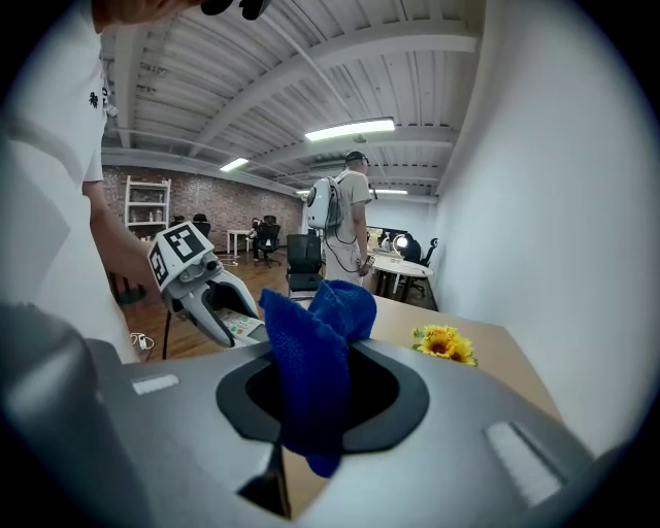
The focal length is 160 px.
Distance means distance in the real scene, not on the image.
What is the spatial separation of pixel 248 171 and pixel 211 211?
1.62 metres

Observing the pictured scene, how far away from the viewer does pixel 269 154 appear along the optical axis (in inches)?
129.68

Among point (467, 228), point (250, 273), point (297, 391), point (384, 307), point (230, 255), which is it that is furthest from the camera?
point (230, 255)

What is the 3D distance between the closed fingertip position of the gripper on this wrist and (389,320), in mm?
658

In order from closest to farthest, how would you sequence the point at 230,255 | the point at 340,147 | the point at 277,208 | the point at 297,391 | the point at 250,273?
the point at 297,391 → the point at 340,147 → the point at 250,273 → the point at 230,255 → the point at 277,208

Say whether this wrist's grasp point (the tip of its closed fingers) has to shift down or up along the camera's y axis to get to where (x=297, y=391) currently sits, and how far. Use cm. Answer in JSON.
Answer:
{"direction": "down", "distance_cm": 1.8}

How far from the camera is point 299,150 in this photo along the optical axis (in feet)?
9.46

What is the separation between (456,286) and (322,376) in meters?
2.17

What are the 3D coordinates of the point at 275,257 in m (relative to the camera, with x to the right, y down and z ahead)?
(-1.586, -0.089, 4.450)

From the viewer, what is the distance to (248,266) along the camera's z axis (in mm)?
3404

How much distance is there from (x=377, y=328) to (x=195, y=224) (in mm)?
3806

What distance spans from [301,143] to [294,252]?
253.9 cm

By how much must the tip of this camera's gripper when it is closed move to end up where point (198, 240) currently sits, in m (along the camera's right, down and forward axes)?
(-0.200, -0.084, 0.096)

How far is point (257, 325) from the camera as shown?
208 millimetres

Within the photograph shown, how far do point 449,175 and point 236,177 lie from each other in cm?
540.8

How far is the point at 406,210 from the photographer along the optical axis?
452.1 centimetres

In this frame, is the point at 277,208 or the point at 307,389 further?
the point at 277,208

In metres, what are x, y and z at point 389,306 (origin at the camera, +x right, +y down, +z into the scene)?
(0.322, 0.252, 0.792)

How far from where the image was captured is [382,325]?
0.62 metres

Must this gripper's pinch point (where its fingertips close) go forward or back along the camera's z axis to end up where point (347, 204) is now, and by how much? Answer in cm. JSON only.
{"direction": "forward", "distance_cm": 98.8}

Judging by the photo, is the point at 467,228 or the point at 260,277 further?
the point at 260,277

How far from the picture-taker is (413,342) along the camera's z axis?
0.51 meters

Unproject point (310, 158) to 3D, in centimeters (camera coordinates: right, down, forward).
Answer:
(-46.9, -256.3, 348.8)

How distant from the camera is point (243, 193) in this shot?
442.0cm

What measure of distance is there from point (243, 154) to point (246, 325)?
15.455ft

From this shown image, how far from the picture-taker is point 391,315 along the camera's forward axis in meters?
0.71

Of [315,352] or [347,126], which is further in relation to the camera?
[347,126]
